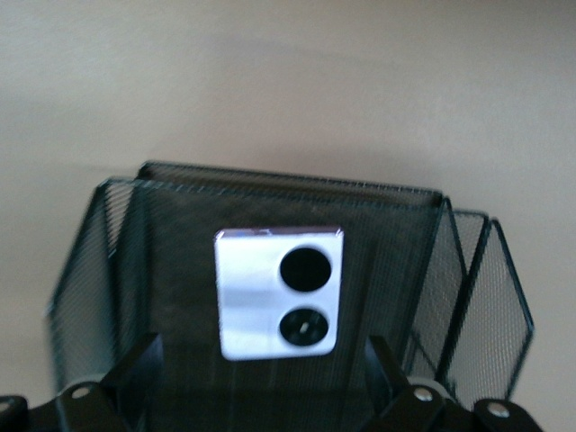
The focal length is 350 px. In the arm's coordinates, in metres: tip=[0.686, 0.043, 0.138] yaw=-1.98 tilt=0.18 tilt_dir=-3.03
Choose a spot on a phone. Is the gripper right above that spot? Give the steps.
Phone: at (280, 292)
Where the gripper would land: (264, 297)
Error right in the image ≈ 0.010 m
Error up in the image ≈ 0.003 m
Image right, in the arm's axes = (cos(yaw), sin(yaw)) = (cos(-1.98), sin(-1.98)) = (-0.398, -0.917)
Image up, in the arm's axes = (-sin(yaw), cos(yaw)) = (0.917, -0.398)
Move = error right × image right + error up × image up = 0.010 × (-0.398, -0.917) + 0.003 × (0.917, -0.398) = (-0.001, -0.010) m
New position = tip + move = (0.686, 0.043) + (-0.001, -0.010) = (0.685, 0.033) m
Length of the move = √((-0.001)² + (-0.010)²) = 0.010 m
Lined up (within 0.02 m)? 0.010 < 0.02, so yes
